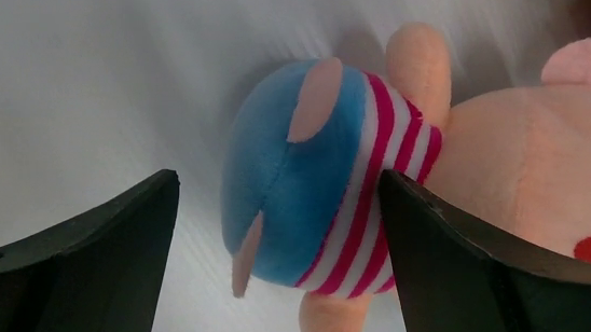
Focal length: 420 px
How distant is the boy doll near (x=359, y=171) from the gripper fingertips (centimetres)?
3.0 centimetres
